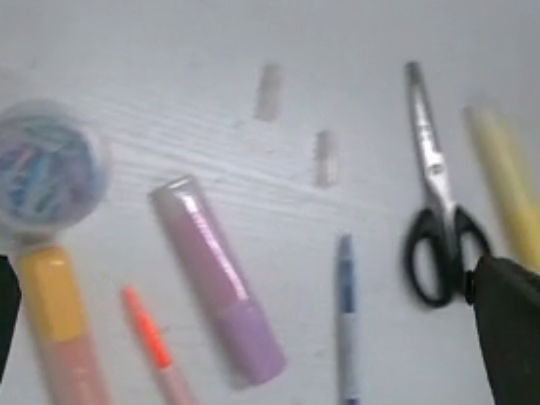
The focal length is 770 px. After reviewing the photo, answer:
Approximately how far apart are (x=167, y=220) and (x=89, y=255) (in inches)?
1.76

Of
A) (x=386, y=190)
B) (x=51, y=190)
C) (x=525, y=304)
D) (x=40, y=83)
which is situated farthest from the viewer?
(x=386, y=190)

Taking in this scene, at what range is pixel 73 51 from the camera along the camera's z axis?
1.317 feet

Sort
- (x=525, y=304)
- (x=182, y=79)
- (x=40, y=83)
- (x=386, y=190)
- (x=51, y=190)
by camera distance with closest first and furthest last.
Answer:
1. (x=525, y=304)
2. (x=51, y=190)
3. (x=40, y=83)
4. (x=182, y=79)
5. (x=386, y=190)

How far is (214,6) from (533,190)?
9.93 inches

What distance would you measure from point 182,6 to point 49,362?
20.6 cm

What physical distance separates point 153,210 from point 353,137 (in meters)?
0.135

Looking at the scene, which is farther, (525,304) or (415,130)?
(415,130)

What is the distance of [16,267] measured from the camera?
1.221 feet

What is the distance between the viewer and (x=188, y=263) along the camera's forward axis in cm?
41.1

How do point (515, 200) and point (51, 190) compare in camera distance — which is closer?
point (51, 190)

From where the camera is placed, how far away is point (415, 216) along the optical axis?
480mm

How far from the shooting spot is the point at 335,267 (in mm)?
451

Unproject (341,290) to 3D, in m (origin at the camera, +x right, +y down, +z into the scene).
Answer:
(0.042, 0.051, 0.449)

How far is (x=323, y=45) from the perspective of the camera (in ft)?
1.536

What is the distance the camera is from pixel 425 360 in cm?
46.8

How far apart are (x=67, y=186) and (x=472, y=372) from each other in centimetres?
28.1

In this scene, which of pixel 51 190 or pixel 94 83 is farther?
pixel 94 83

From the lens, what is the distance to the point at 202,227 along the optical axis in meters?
0.407

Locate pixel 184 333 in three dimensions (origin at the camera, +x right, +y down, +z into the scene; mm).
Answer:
(-45, 69, 407)

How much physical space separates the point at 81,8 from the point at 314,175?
0.527 feet

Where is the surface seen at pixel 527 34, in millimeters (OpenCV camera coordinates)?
(184, -121, 544)

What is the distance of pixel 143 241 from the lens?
0.404 meters
